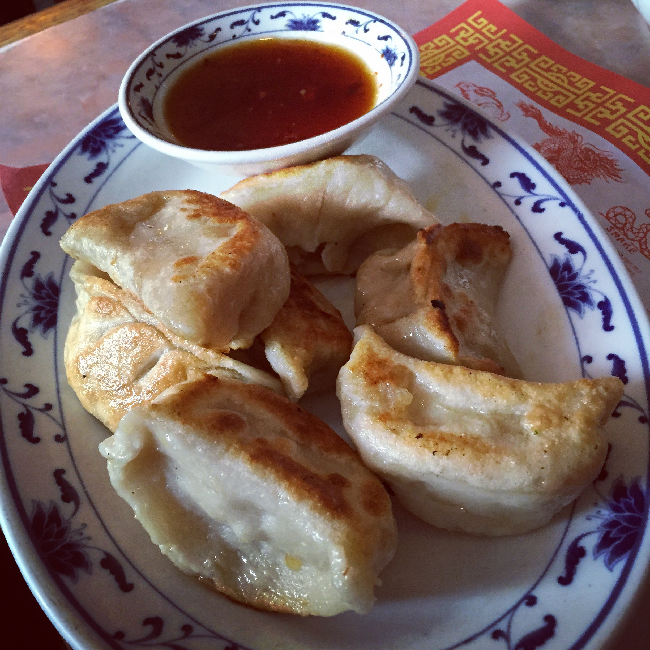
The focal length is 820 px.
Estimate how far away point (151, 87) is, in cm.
29.3
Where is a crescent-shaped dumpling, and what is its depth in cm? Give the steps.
Position in the image: (255, 497)
Edge pixels: (123, 419), (377, 572)
Size in the image = √((377 - 123)² + (572 - 419)²) = 297 px
True size ≈ 7.6 cm
Depth = focal length × true size / size in the image = 820 × 7.6 / 297 = 21.0 cm
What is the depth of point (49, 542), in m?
0.213
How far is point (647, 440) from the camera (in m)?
0.222
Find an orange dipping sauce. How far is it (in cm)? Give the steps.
Position in the image: (266, 95)
Edge pixels: (163, 112), (373, 77)
Size in the image = √((373 - 163)² + (112 - 77)²) = 213 px
True size ≈ 7.8 cm
Depth = focal length × true size / size in the image = 820 × 7.8 / 213 = 30.0 cm
